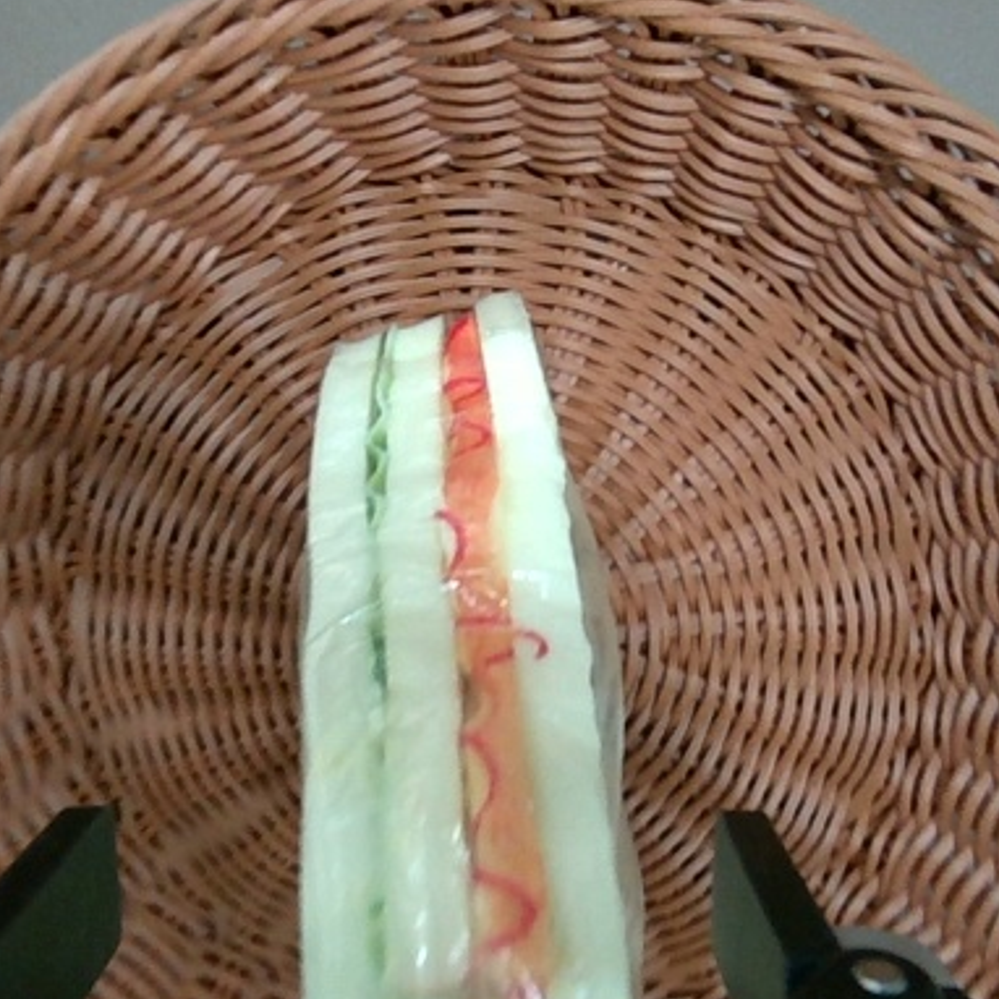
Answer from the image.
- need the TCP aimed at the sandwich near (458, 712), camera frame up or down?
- Up.
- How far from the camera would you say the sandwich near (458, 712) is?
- 161 mm.
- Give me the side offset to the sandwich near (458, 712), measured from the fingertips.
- Right 6 mm.
